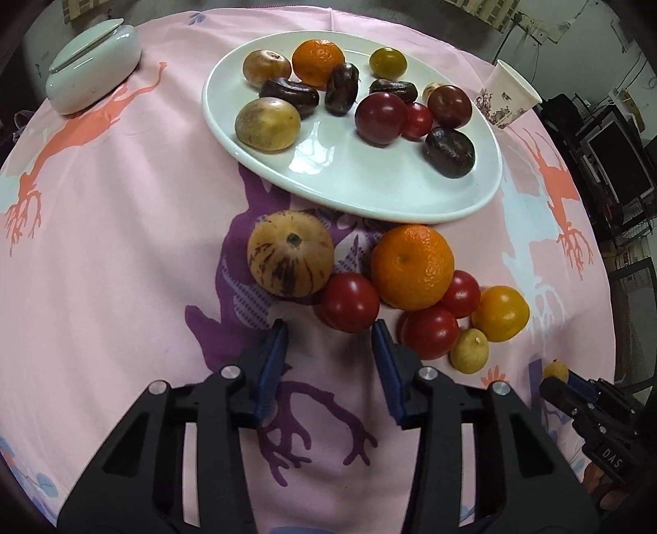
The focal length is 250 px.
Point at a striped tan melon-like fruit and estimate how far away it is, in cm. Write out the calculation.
Location: (290, 259)
Edges: (290, 210), (290, 298)
Size in the image = 298 − 210 = 88 px
Physical size ≈ 4.0 cm
Depth = focal length × physical size / size in the image = 250 × 4.0 / 88 = 11.4 cm
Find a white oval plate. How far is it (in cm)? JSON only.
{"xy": [370, 193], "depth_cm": 15.7}
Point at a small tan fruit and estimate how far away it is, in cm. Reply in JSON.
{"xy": [470, 350], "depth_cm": 12.4}
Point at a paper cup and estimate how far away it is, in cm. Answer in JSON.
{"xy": [507, 97], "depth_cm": 18.6}
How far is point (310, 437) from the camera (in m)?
0.109
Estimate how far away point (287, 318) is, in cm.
12.8
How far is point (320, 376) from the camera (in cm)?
12.1
